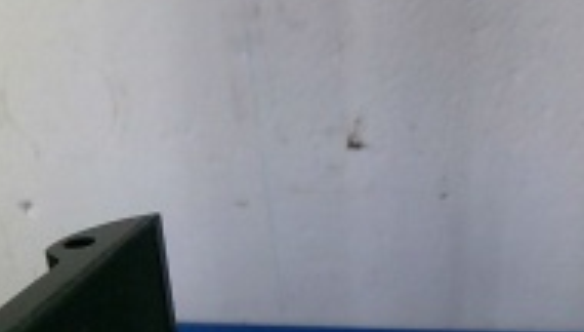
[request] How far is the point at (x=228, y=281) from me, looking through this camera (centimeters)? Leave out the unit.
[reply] 31.2
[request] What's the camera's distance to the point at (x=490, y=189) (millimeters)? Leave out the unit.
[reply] 268
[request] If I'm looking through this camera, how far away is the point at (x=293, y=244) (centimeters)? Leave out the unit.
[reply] 29.9
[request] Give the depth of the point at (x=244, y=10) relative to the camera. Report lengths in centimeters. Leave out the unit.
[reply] 27.9
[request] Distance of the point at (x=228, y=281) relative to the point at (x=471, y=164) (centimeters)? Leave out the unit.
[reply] 12.3
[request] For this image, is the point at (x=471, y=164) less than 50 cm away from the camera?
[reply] yes
